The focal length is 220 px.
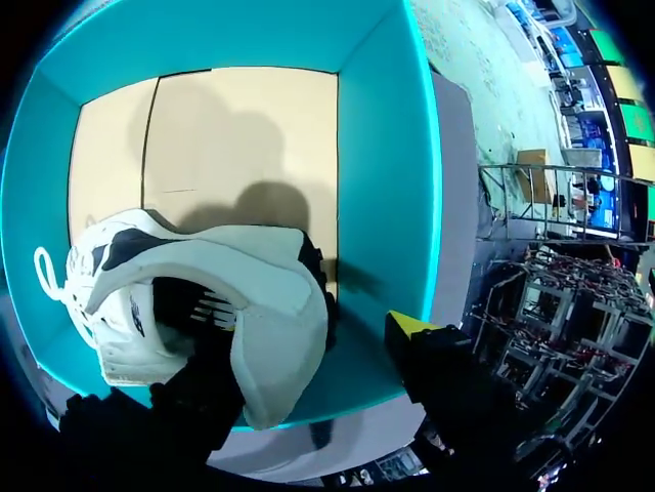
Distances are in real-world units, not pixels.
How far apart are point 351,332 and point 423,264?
0.128 m

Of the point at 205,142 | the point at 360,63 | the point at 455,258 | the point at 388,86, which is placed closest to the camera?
the point at 388,86

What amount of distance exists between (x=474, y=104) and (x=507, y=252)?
4.973 ft

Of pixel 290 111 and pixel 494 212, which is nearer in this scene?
pixel 290 111

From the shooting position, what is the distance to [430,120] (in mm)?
96

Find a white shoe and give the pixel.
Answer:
[195, 278]

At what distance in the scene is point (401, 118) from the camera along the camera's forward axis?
0.117 metres

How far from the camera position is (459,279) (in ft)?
1.077

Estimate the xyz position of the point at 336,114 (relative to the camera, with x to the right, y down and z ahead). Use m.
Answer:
(0.007, -0.134, 0.212)

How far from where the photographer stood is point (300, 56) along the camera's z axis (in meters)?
0.164

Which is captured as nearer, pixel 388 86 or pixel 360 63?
pixel 388 86

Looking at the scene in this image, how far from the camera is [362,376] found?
140 mm

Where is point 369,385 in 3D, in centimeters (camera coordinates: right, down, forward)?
(2.9, 10.8, 12.9)

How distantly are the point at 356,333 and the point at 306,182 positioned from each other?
0.157 metres

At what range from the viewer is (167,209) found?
0.557 ft

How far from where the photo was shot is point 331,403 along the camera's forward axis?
11.3 centimetres

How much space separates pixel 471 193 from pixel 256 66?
0.369 m

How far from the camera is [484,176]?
4.584ft
